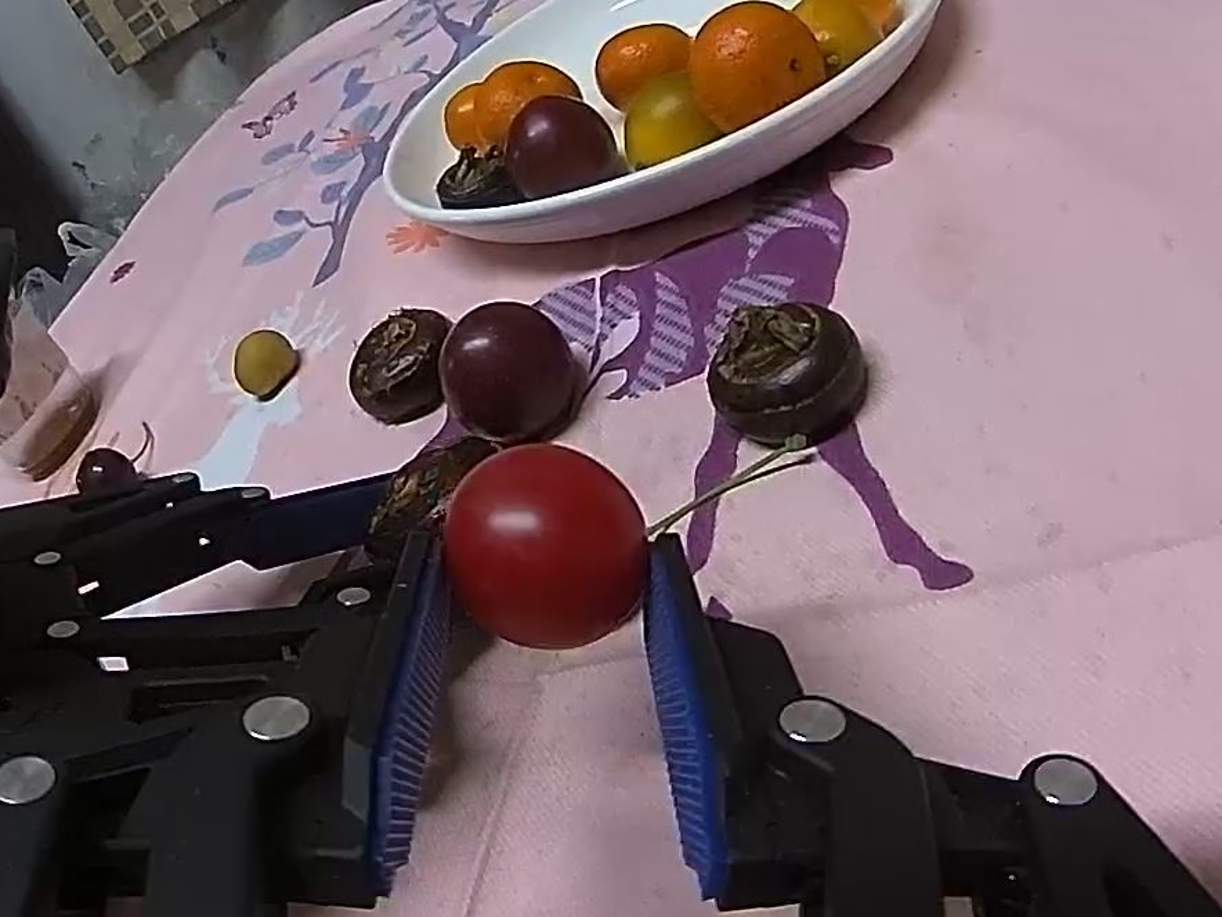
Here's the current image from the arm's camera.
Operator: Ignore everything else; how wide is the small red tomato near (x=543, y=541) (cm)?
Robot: Roughly 2.9 cm.
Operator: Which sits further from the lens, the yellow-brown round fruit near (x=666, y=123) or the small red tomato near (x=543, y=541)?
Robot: The yellow-brown round fruit sits farther back.
